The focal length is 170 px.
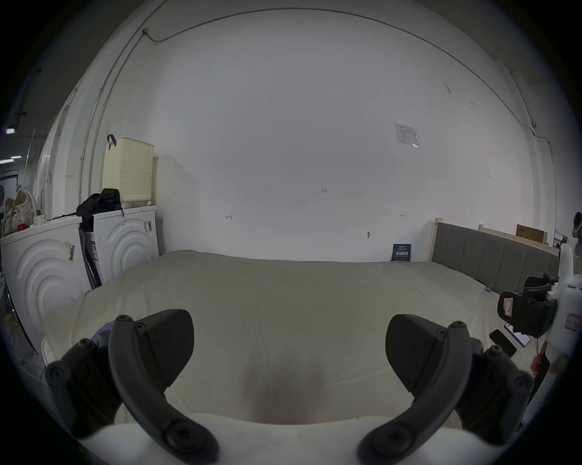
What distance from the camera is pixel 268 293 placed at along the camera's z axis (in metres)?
0.667

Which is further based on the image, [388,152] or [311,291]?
[388,152]

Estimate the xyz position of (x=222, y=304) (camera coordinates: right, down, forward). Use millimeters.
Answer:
(-250, 258, 554)

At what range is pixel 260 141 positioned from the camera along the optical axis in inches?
40.44

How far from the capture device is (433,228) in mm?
1065

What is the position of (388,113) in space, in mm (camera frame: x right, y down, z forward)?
(730, -905, 957)

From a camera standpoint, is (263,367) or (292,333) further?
(292,333)

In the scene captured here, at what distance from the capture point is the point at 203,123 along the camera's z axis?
0.999m

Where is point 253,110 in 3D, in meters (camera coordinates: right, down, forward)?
(-0.266, -0.854, 0.981)

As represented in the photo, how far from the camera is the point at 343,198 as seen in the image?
108.7 cm

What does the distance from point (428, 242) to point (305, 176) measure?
3.664 feet

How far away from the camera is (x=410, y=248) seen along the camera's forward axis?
112.9cm

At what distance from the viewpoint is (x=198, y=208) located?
1.121 metres

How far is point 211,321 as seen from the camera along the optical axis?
45.5cm

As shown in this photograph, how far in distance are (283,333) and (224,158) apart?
1095 millimetres

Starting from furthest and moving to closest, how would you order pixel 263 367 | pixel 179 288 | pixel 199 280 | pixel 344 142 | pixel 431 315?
pixel 344 142 → pixel 199 280 → pixel 179 288 → pixel 431 315 → pixel 263 367

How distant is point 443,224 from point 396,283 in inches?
27.66

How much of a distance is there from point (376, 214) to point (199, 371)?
48.82 inches

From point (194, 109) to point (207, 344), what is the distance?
1.505 metres

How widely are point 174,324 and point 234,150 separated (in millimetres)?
1195

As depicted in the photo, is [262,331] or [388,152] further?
[388,152]

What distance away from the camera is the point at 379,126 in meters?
0.982

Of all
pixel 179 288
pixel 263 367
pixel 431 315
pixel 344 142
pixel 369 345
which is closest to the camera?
pixel 263 367
